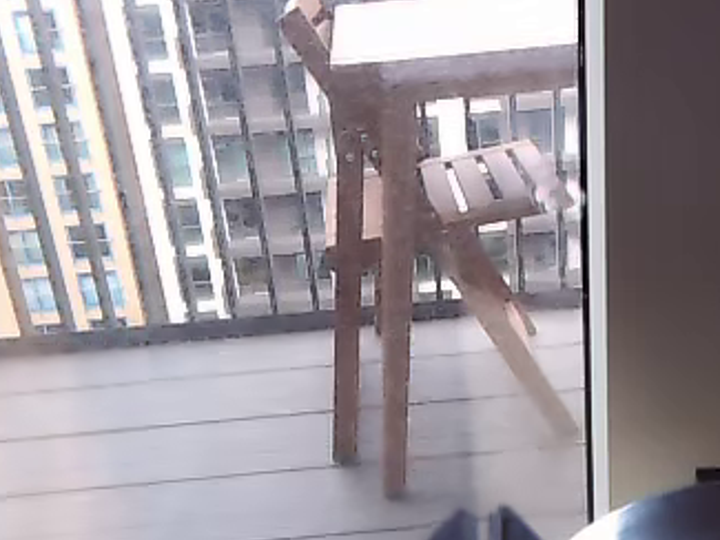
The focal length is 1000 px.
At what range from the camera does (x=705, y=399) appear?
2.284 feet

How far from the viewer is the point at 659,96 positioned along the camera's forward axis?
2.051ft

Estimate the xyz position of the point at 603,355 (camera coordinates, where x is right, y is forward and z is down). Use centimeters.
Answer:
(17.2, 69.4, 6.0)

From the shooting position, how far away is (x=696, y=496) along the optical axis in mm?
574

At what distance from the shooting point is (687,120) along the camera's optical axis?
629 mm

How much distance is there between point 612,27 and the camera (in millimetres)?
613

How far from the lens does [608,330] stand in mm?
683

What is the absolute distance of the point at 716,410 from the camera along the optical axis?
0.699 m

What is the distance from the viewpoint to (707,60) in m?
0.616

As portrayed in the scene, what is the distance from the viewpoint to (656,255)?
662 millimetres
